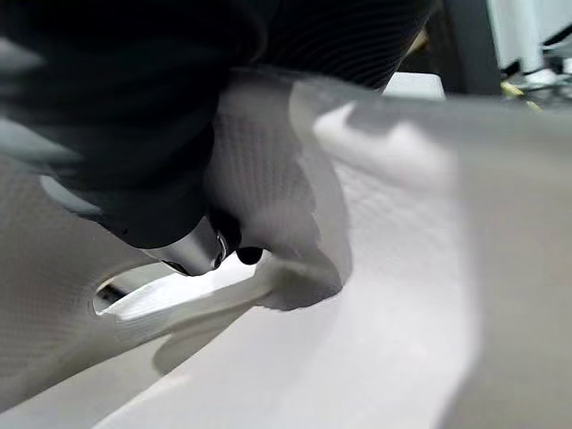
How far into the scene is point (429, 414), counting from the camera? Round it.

Close to 7cm.

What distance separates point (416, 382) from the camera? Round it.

Depth: 8cm.

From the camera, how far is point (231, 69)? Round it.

6cm.

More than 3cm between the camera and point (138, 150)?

Yes.

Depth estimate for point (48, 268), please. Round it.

Its depth is about 9cm.

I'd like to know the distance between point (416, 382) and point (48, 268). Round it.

That's roughly 12cm.

